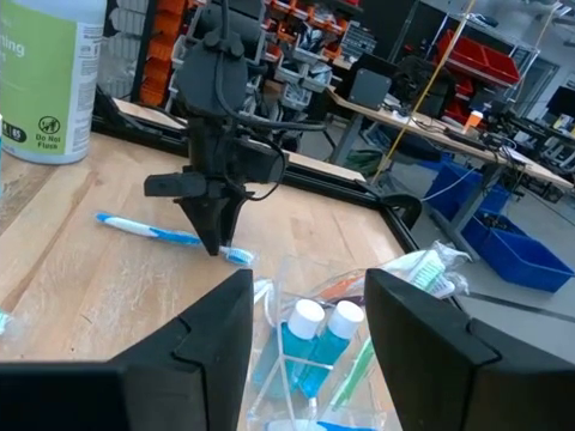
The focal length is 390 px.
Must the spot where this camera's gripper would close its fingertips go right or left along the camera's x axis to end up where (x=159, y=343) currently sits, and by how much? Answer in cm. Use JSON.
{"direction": "left", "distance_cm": 2.7}

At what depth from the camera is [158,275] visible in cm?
39.6

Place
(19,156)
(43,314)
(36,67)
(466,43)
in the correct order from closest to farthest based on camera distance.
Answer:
1. (43,314)
2. (36,67)
3. (19,156)
4. (466,43)

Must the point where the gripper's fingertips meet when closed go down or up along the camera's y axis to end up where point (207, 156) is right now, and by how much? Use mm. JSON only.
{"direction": "up", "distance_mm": 80}

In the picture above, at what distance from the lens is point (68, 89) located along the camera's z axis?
1.468ft

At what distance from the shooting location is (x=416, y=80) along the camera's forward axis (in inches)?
106.63

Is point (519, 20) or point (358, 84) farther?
point (519, 20)

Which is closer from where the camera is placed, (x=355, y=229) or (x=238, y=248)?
(x=238, y=248)

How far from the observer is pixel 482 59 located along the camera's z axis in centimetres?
444.3

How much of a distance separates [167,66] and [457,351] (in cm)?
267.9

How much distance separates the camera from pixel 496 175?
2.781m

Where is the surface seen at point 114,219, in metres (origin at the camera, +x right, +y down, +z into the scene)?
(-0.199, 0.005, 0.435)

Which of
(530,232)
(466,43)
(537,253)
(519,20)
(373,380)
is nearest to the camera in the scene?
(373,380)

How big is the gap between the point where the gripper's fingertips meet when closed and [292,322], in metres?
0.180

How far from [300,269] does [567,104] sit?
5.434 metres

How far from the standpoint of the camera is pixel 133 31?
92.73 inches

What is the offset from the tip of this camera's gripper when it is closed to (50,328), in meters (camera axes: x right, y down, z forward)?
(-0.195, 0.072, 0.190)

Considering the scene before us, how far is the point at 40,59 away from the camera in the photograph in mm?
417

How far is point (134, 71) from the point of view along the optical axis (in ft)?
7.954

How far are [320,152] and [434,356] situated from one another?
334.5 cm

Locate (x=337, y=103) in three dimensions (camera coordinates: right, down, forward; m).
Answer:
(0.268, -0.609, 2.127)

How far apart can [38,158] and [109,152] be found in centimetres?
11.2

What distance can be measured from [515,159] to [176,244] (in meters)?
2.653

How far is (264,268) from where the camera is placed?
0.473 metres

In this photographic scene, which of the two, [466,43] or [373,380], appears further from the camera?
[466,43]

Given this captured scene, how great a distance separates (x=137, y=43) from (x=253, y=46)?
236.7 centimetres

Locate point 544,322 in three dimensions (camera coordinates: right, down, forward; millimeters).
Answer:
(1584, 663, 2439)
